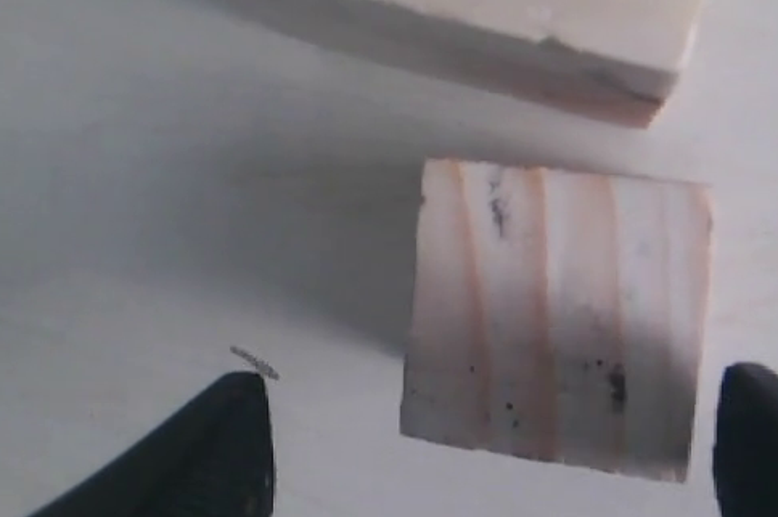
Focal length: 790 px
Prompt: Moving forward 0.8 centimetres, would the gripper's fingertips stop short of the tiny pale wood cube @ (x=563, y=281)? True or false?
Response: True.

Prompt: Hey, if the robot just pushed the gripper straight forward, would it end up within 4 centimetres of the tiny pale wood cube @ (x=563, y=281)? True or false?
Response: True.

